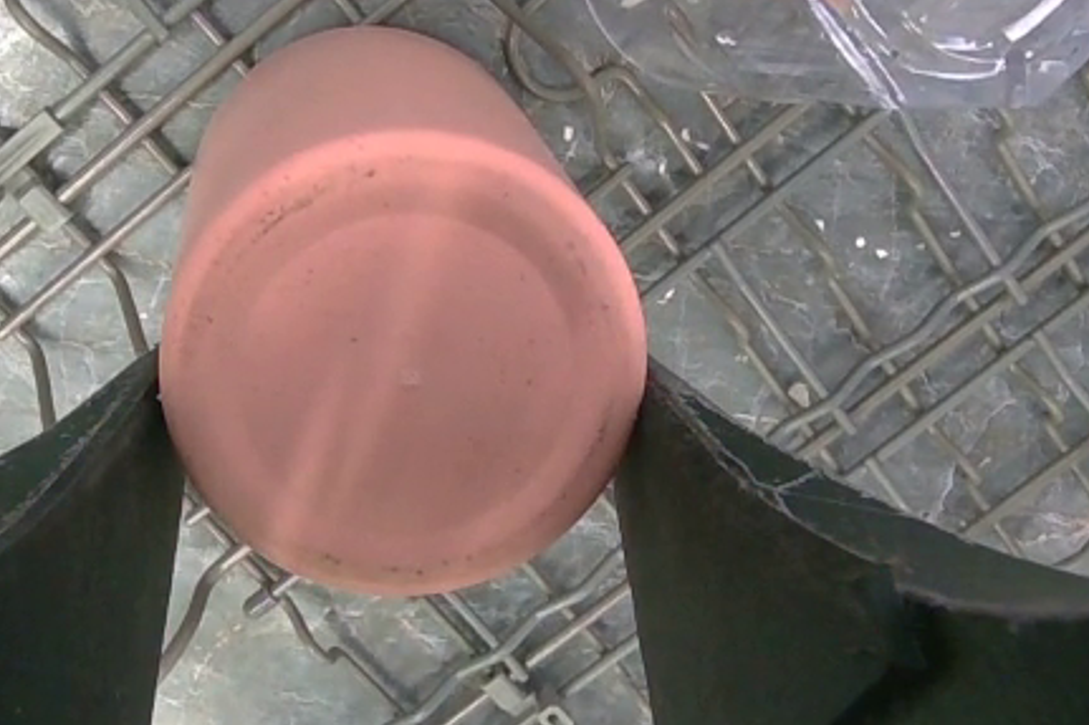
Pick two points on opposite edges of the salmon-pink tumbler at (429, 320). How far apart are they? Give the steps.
Physical size ≈ 5.9 cm
Edges: (175, 272), (647, 362)
Size in the image = √((647 − 175)² + (362 − 272)²) = 481 px
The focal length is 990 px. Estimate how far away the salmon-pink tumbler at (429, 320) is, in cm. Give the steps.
Distance = focal length × physical size / size in the image = 990 × 5.9 / 481 = 12.1 cm
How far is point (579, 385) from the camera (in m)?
0.121
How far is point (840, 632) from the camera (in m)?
0.070
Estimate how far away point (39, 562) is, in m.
0.084
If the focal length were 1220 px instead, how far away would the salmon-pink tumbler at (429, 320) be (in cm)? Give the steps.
Distance = focal length × physical size / size in the image = 1220 × 5.9 / 481 = 15.0 cm
